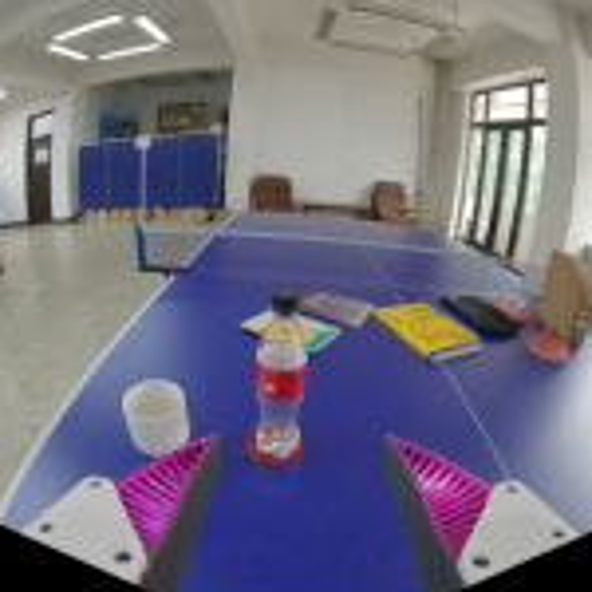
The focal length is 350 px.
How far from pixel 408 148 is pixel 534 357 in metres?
6.14

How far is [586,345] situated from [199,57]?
701.9 cm

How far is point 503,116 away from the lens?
13.564 feet

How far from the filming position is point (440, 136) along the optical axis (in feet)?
18.92

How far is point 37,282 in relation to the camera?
3040 mm

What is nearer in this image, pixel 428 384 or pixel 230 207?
pixel 428 384

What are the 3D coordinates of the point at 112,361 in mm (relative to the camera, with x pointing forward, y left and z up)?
(651, 391, -134)

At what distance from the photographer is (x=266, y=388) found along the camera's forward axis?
1.338ft

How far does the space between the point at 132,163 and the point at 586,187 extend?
23.244ft

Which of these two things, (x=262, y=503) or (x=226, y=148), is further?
(x=226, y=148)

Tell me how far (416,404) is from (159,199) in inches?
256.77

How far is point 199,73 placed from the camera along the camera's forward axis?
6.57 m

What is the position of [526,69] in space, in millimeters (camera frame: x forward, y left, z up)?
(2928, -2985, 3045)

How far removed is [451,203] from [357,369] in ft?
19.47

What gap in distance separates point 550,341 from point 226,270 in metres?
1.14

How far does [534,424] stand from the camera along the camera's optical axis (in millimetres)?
520

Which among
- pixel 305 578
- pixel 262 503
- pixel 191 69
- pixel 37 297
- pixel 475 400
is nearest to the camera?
pixel 305 578

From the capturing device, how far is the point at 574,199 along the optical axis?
2363mm

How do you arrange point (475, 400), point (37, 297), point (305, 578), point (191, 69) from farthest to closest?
point (191, 69) → point (37, 297) → point (475, 400) → point (305, 578)

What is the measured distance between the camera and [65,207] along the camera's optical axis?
6066 millimetres

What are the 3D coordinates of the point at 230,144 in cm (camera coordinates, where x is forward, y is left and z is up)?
(561.0, 115.3, 268.6)

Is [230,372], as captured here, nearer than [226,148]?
Yes

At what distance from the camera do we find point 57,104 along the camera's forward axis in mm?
5165
